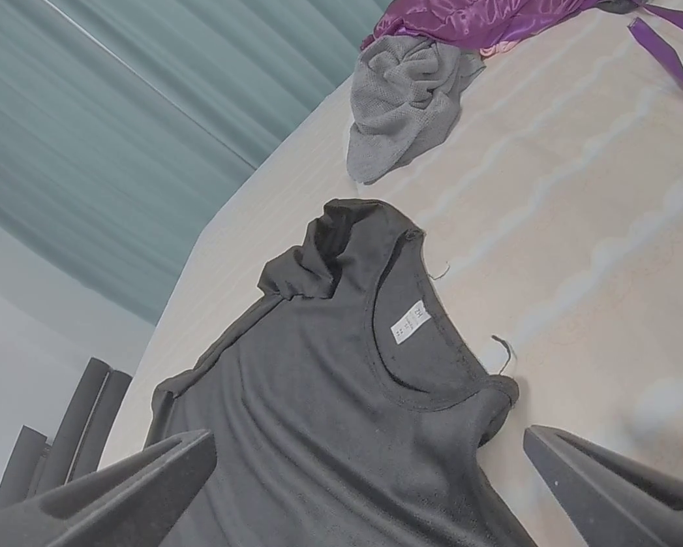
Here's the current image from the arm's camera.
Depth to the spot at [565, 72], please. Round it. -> Maybe 10 in.
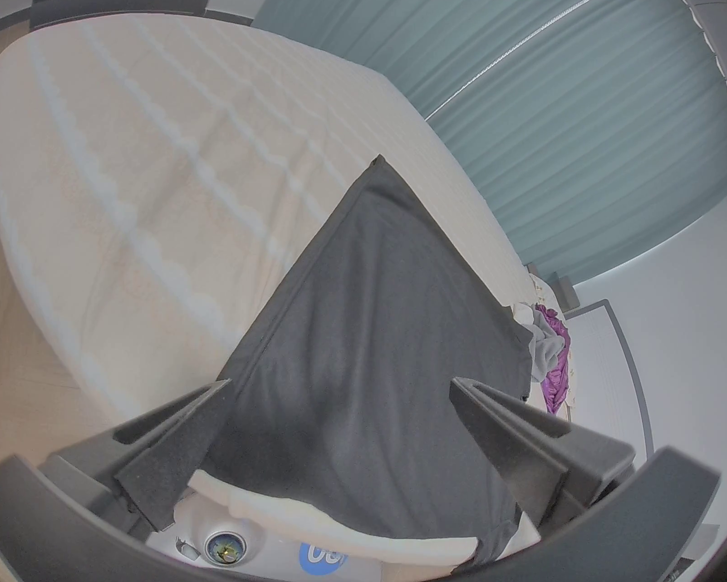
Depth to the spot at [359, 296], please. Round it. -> Maybe 9 in.
